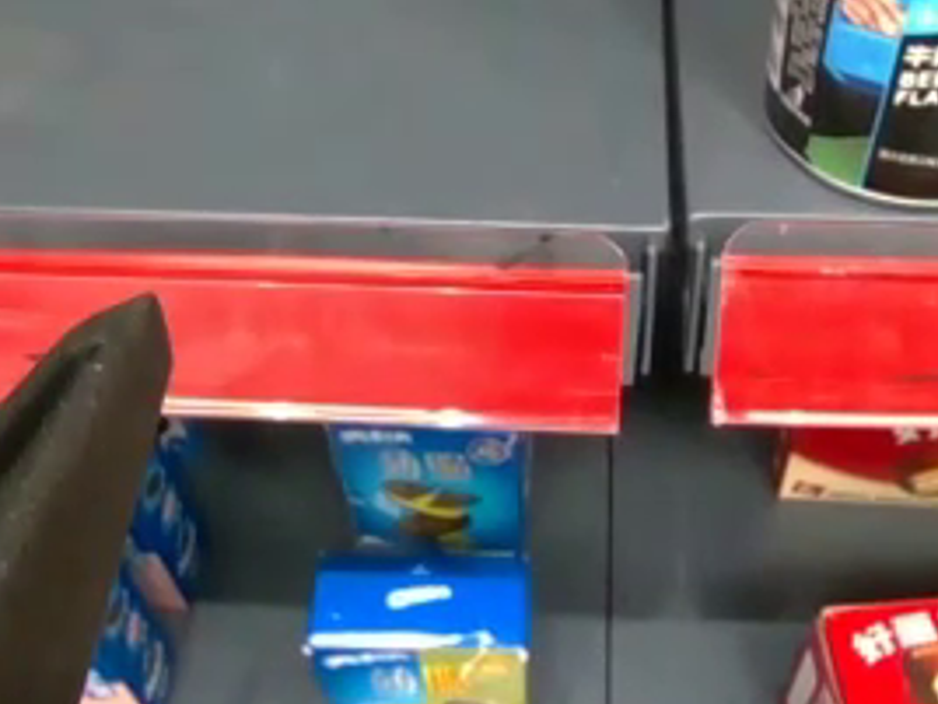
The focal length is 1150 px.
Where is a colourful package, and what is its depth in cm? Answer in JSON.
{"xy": [418, 639], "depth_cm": 50.7}
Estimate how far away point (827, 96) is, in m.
0.26
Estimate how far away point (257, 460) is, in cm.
69.0
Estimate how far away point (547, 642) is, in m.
0.63
